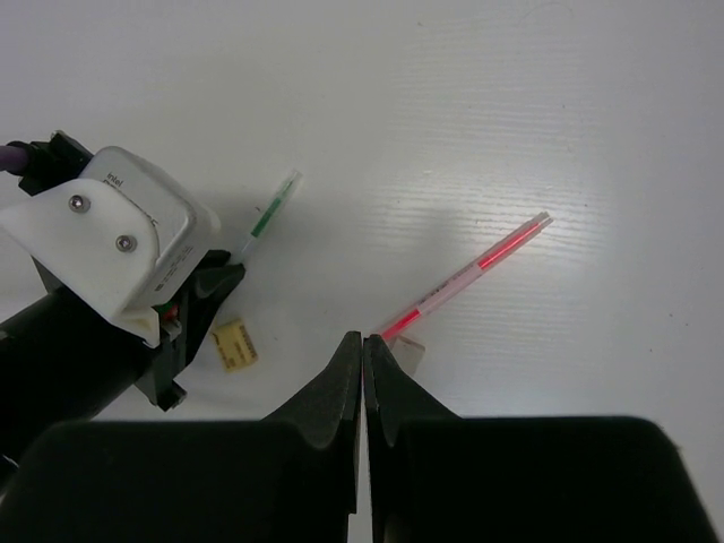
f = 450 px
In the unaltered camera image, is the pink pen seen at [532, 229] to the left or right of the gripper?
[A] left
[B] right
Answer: [B] right
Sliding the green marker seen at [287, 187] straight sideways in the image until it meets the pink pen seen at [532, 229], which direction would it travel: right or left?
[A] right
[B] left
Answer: [A] right
